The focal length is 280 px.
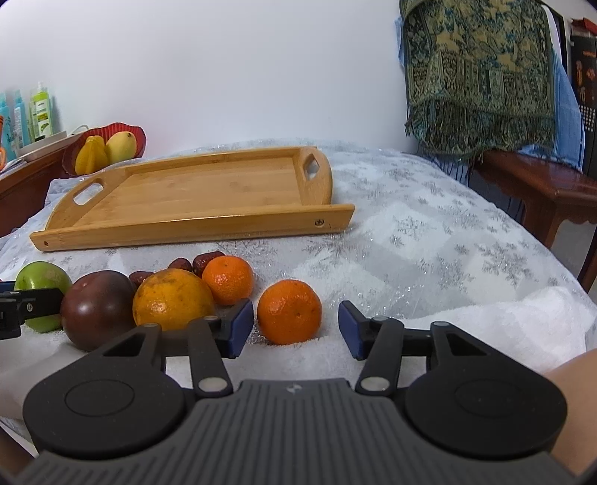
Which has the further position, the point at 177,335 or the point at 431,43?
the point at 431,43

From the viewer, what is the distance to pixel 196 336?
0.271 ft

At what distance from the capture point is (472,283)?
19.6 cm

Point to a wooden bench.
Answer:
(537, 186)

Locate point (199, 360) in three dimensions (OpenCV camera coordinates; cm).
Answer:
(-2.7, 3.3, 6.8)

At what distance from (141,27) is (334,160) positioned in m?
0.694

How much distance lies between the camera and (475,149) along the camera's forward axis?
0.583 meters

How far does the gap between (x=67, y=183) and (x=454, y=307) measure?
0.660 m

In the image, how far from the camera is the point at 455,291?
0.189m

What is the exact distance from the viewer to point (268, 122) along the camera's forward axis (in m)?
0.712

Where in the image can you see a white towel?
[541, 321]

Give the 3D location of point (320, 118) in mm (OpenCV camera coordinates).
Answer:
(66, -329, 713)

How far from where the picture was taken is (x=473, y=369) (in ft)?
0.182

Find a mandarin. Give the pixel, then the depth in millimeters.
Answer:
(289, 311), 151 millimeters

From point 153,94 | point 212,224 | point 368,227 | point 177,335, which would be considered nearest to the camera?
point 177,335

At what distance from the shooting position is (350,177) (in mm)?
384

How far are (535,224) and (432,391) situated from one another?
0.605 m

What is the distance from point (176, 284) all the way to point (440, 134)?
2.173 ft

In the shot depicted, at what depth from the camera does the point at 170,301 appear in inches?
5.50

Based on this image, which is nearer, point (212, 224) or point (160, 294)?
point (160, 294)
